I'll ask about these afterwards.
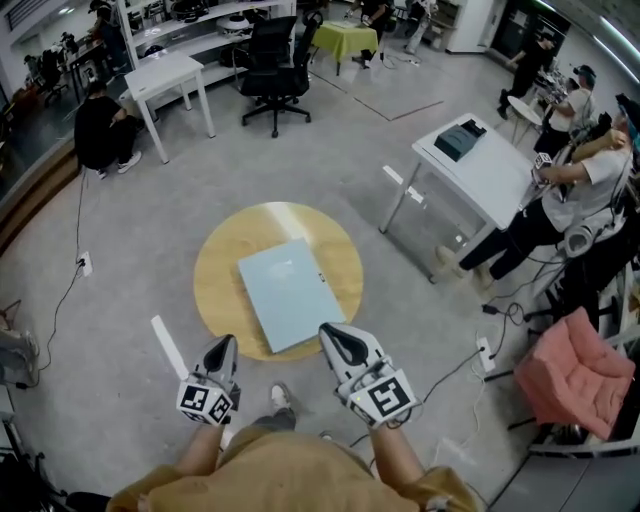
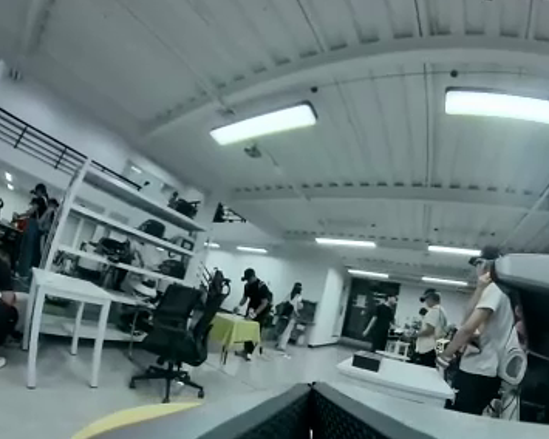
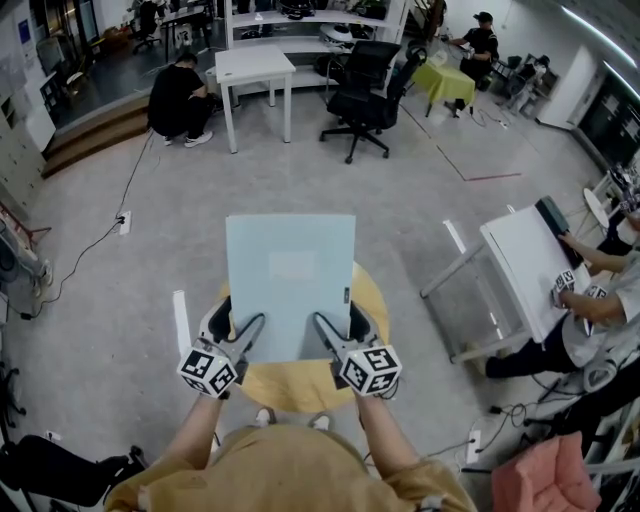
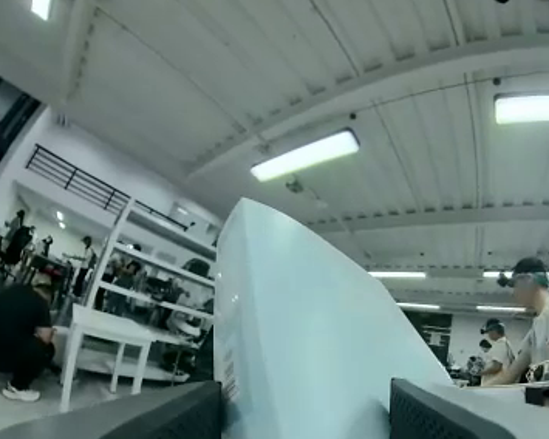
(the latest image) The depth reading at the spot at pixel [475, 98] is 139 cm.
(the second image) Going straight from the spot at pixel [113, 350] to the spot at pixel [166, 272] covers 127 cm.
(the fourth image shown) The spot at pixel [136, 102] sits 266 cm from the camera.
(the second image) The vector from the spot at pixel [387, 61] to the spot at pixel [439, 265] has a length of 484 cm.
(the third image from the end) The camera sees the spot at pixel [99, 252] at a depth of 257 cm.
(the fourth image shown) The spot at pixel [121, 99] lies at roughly 266 cm from the camera.
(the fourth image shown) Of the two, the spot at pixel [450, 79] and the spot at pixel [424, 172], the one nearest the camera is the spot at pixel [450, 79].
